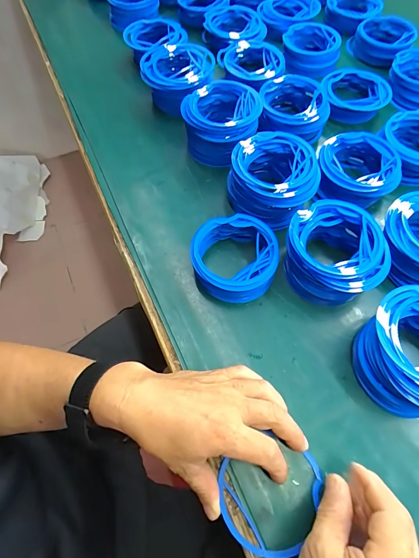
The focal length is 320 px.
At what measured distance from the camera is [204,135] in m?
0.44

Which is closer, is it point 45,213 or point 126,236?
point 126,236

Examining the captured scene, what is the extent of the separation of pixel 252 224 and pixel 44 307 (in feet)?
3.56

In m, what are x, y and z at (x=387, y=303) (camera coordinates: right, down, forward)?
(0.178, 0.024, 0.320)

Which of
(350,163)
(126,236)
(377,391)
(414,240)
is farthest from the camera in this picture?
(350,163)

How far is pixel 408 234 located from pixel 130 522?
20.38 inches

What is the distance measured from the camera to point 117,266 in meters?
1.25

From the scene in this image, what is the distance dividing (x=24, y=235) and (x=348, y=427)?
1366 millimetres

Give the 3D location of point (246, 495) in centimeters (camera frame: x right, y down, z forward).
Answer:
(3.3, 19.2, 28.4)

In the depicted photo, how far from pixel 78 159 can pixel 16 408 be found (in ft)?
4.51

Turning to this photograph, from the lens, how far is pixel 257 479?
29.0cm

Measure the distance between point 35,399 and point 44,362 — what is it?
3.6 centimetres

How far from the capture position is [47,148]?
1417 millimetres

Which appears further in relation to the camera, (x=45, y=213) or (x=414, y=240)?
(x=45, y=213)

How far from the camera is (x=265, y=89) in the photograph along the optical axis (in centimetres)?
47.3

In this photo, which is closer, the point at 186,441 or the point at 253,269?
the point at 186,441

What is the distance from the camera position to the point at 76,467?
1.408 feet

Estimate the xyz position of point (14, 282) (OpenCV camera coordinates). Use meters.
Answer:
(-0.755, 0.014, 1.240)

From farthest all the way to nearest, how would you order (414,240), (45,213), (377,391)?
(45,213), (414,240), (377,391)

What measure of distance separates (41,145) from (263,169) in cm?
132.4

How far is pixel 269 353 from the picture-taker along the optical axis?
342 millimetres

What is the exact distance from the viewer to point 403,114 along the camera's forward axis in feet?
1.47

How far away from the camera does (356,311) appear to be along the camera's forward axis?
36.5cm
